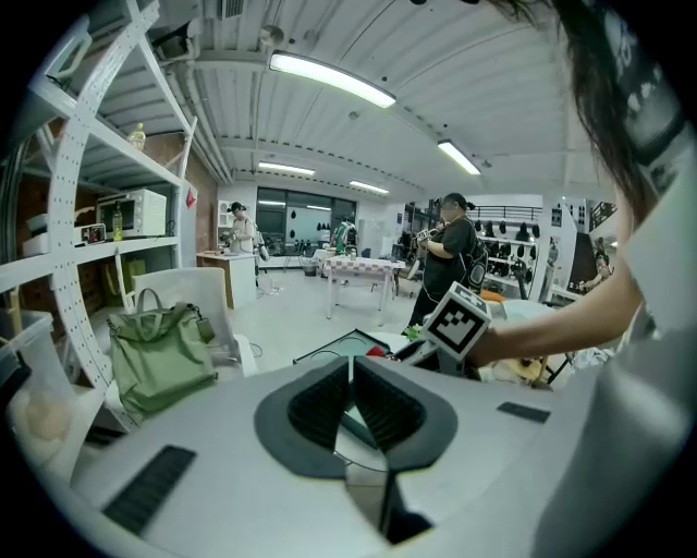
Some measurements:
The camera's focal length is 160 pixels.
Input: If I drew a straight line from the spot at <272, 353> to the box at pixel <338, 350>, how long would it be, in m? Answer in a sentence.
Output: Measured in 3D, the distance from the spot at <272, 353> to the box at pixel <338, 350> is 1.22 m.
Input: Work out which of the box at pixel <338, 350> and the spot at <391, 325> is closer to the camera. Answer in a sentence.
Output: Comparing the box at pixel <338, 350> with the spot at <391, 325>, the nearer to the camera is the box at pixel <338, 350>.
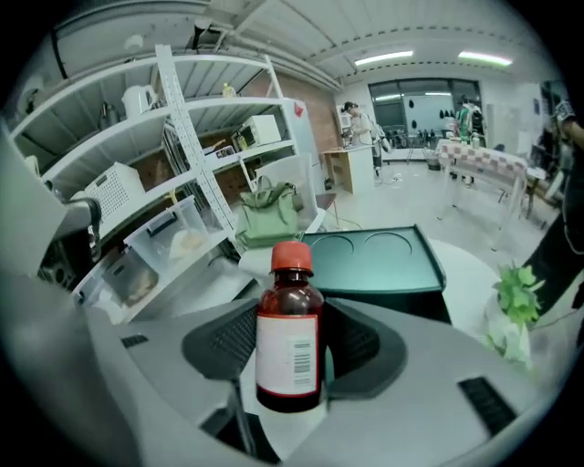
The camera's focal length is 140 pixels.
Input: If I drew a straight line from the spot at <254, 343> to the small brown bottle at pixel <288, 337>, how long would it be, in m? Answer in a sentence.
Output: Measured in 3D, the distance from the spot at <254, 343> to the small brown bottle at pixel <288, 337> is 0.04 m.
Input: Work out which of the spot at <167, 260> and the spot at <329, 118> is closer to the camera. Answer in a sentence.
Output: Comparing the spot at <167, 260> with the spot at <329, 118>, the nearer to the camera is the spot at <167, 260>.
